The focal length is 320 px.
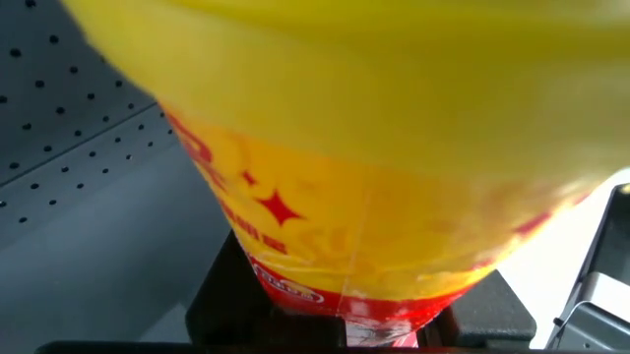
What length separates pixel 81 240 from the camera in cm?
27.7

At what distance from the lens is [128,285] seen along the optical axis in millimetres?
258

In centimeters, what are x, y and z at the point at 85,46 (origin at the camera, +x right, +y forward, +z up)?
(-17.4, 24.1, 10.2)

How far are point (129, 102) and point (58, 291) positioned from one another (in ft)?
0.548

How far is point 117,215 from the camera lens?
0.965ft

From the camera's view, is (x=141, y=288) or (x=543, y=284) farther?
(x=543, y=284)

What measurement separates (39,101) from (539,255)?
586 millimetres

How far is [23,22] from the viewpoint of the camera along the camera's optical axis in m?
0.207

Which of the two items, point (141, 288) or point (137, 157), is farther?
point (137, 157)

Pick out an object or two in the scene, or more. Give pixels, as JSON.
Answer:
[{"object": "held can", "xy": [373, 197]}]

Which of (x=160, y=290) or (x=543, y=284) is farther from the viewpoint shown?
(x=543, y=284)

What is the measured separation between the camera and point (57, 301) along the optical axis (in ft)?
0.808

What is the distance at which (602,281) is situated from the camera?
1.352ft

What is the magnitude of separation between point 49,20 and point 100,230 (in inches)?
6.62

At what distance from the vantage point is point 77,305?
246 mm

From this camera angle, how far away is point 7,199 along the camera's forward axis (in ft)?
0.832

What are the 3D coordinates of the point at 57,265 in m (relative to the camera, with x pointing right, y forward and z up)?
(-0.213, 0.262, -0.070)

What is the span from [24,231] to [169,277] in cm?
13.3
